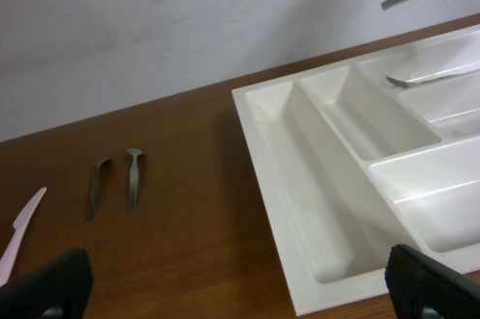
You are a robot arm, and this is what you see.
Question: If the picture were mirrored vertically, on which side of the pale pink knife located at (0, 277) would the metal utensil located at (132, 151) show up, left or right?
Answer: right

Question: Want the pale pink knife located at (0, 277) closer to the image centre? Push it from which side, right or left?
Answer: left

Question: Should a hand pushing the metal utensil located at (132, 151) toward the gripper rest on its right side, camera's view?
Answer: no

